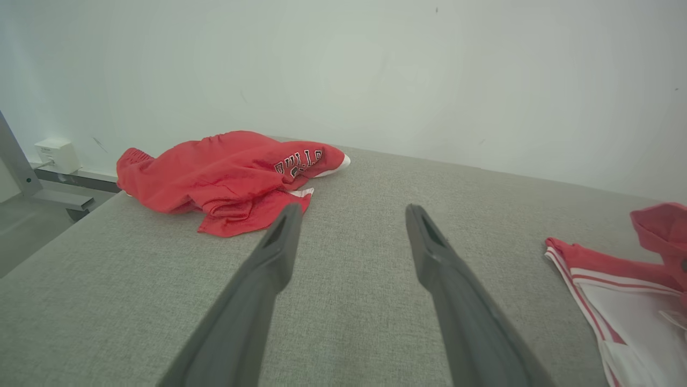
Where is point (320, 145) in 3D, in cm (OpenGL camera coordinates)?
(-2.5, 4.8, -30.8)

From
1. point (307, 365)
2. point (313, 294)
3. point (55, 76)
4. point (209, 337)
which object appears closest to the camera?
point (209, 337)

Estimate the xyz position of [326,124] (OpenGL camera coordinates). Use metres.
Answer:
(-0.039, 0.149, -0.637)

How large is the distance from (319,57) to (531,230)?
503mm

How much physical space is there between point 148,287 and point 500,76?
676mm

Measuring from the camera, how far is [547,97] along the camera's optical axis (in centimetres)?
55.8

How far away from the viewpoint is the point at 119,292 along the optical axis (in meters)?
0.200

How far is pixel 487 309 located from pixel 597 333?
0.772ft

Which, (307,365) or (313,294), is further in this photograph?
(313,294)

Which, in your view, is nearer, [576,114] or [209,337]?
[209,337]

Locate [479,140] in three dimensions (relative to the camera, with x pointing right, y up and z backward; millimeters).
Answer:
(325, 108, -620)

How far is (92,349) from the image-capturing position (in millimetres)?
166

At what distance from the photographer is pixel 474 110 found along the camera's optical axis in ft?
1.931

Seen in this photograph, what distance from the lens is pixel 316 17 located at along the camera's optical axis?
53.1cm

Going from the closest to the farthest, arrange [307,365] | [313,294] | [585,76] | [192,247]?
1. [307,365]
2. [313,294]
3. [192,247]
4. [585,76]

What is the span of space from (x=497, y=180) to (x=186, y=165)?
1.427 feet

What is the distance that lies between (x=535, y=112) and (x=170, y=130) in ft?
2.947

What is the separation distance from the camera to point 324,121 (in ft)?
2.083

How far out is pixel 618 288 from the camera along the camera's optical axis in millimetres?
235

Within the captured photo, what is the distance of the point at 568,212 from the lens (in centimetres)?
34.6

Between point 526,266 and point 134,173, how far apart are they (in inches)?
16.21

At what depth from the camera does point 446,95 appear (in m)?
0.578

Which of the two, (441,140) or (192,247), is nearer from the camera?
(192,247)
